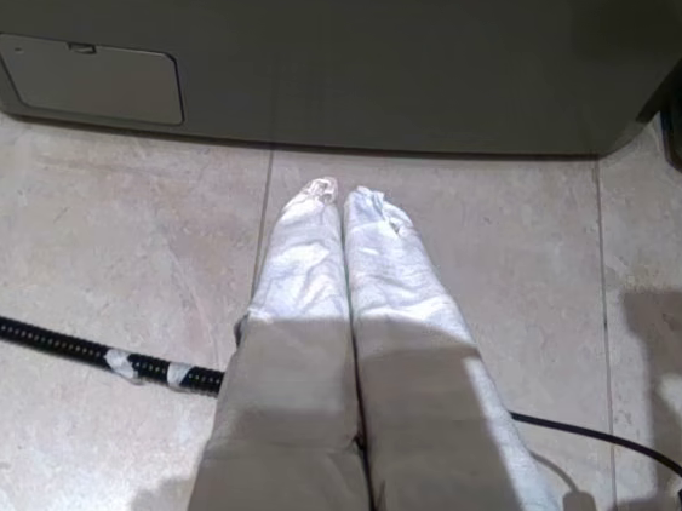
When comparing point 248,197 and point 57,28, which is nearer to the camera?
point 57,28

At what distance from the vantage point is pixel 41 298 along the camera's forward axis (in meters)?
0.71

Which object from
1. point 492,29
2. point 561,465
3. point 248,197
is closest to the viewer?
point 492,29

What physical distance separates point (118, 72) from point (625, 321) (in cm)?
51.5

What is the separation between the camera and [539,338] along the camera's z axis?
74.9 cm

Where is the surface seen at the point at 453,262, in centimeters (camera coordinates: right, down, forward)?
(10.5, 0.6, 77.3)

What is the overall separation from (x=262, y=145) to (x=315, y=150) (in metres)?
0.05

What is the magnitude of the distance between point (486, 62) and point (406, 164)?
165 millimetres

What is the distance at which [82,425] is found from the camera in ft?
2.21

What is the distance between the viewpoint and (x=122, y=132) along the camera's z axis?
790 mm

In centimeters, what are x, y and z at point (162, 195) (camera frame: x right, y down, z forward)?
(-17.5, -5.9, 76.8)

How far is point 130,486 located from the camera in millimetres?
657

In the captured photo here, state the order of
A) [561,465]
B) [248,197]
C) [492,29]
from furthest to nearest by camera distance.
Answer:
[248,197] > [561,465] > [492,29]

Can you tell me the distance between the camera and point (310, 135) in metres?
0.76

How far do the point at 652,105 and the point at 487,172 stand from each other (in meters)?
0.16

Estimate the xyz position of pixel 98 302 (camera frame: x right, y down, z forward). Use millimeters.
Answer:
(-224, 42, 718)

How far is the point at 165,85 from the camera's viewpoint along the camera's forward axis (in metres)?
0.70

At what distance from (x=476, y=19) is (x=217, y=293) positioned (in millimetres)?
326

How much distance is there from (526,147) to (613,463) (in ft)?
0.98

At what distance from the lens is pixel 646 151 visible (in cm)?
84.1

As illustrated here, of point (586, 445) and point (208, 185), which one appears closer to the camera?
point (586, 445)

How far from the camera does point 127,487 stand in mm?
657

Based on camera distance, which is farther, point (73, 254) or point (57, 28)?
point (73, 254)
